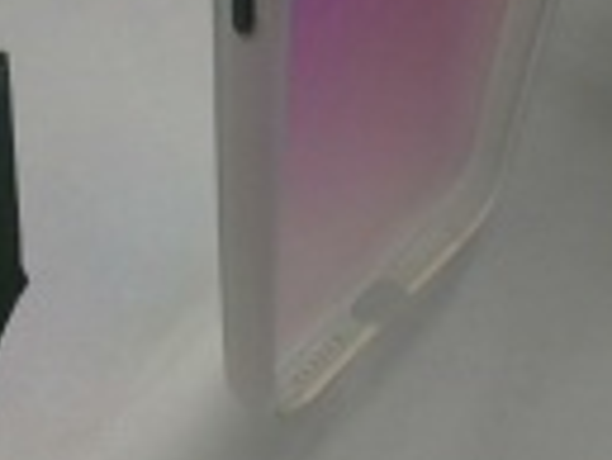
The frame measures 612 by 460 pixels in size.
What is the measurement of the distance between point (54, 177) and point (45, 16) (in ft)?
0.154

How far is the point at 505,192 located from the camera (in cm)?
28.8

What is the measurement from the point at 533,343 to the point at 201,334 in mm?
88

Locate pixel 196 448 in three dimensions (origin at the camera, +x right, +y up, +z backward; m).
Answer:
(-0.024, -0.046, -0.223)

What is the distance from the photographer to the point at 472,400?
0.837ft

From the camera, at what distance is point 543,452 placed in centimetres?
25.6

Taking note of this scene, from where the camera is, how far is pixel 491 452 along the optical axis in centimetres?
25.1

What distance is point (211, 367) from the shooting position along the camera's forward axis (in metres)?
0.232

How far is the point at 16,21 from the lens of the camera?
0.251m

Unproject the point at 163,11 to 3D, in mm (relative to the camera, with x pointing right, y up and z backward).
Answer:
(-39, 59, -271)

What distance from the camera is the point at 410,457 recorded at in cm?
24.2

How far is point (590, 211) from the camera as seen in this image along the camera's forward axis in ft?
0.977

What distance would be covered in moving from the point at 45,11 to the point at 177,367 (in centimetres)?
9.8

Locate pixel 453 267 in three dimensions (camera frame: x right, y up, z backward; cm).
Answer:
(3.7, -0.9, -27.0)

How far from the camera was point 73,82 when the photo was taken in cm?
25.0
